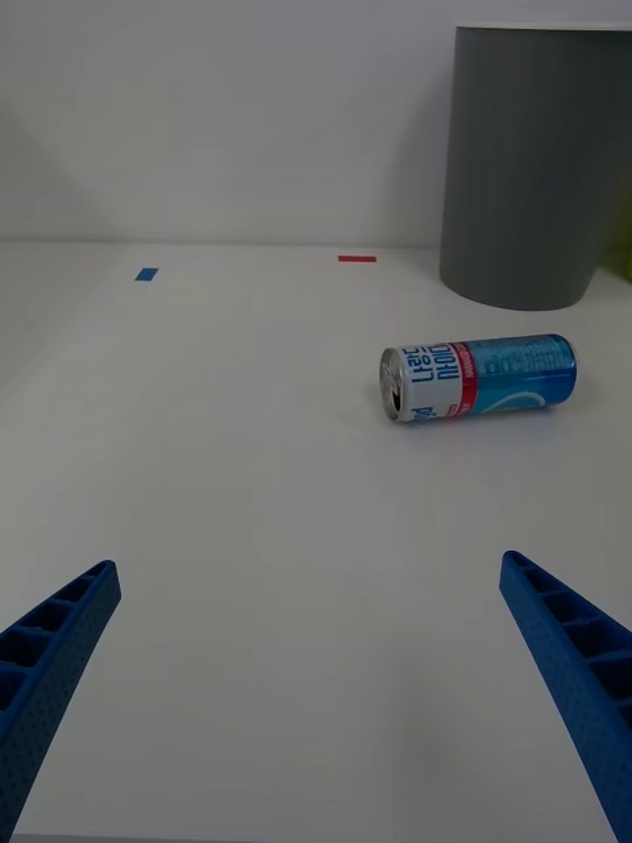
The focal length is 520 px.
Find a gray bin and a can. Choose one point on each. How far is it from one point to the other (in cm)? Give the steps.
Gray bin: pixel (540, 166), depth ≈ 43.0 cm
Can: pixel (477, 377), depth ≈ 34.9 cm
Offset across the image ≈ 20.1 cm
Depth offset = 43.0 - 34.9 = 8.1 cm
Straight-line distance = √(offset across the image² + depth offset²) = √(20.1² + 8.1²) = 21.7 cm
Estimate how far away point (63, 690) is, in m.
0.105
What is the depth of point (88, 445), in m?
0.352
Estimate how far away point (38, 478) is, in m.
0.328
